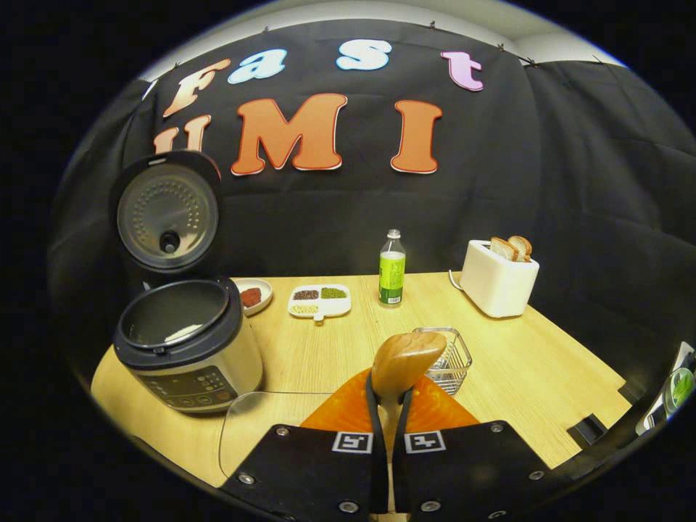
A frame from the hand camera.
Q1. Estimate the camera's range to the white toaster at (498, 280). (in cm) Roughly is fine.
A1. 43

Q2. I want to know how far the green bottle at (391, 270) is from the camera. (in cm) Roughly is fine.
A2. 52

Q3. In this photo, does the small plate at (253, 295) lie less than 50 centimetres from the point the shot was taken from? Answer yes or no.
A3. No

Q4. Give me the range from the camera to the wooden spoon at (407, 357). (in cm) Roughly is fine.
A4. 10

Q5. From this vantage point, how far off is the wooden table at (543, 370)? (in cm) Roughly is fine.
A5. 27

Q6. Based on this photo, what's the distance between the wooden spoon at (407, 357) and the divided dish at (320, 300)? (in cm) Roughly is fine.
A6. 51

